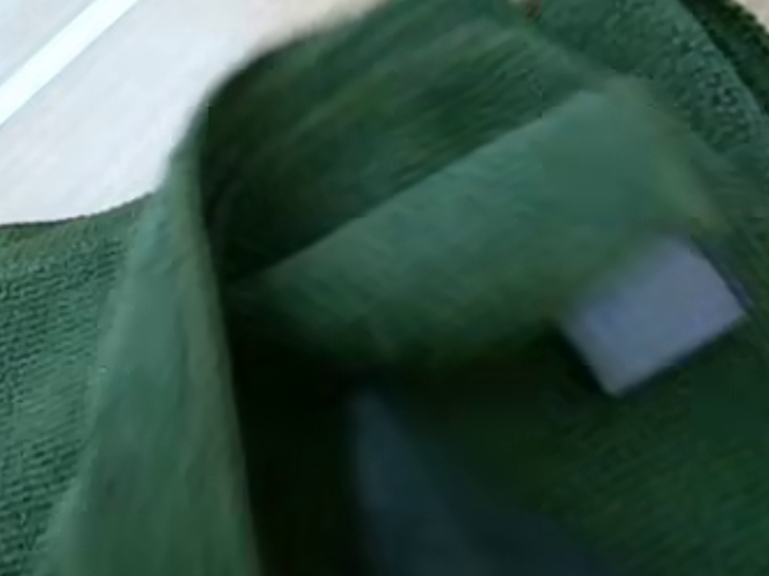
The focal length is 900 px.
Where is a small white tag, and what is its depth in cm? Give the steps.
Location: (652, 311)
Opposite edges: (585, 362), (716, 270)
Span in pixels = √((716 - 585)² + (362 - 270)²) = 160 px
Real span ≈ 2.3 cm
Depth = focal length × real span / span in pixels = 900 × 2.3 / 160 = 12.9 cm
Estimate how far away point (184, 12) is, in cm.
24.6
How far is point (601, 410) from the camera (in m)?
0.139
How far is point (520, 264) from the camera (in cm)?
12.8
